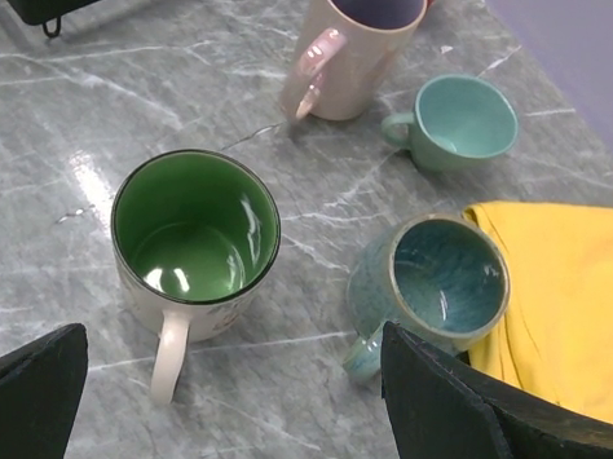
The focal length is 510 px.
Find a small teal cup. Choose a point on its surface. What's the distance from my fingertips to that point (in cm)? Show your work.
Where the fingertips would meet: pixel (230, 337), depth ≈ 14.9 cm
Small teal cup: pixel (462, 122), depth ≈ 46.9 cm
Forward = object depth − fingertip depth = 46.9 − 14.9 = 32.0 cm
Right of the fingertips ≈ 20.3 cm
Down from the fingertips ≈ -15.9 cm
Total distance = √(forward² + right² + down²) = √(32.0² + 20.3² + (-15.9)²) = 41.1 cm
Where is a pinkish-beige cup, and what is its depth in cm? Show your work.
Position in the image: (366, 10)
Edges: (303, 28), (395, 59)
Apparent size = √((395 − 303)² + (59 − 28)²) = 97 px
Actual size ≈ 7.8 cm
Depth = focal length × actual size / apparent size = 510 × 7.8 / 97 = 41.0 cm
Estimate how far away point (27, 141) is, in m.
0.422
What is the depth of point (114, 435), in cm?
36.0
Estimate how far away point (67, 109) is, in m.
0.439
